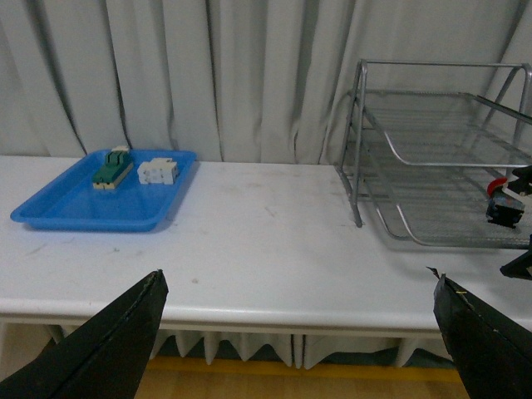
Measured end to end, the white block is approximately eighty-seven millimetres.
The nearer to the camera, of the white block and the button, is the button.
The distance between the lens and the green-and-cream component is seven hundred thirty-seven millimetres.
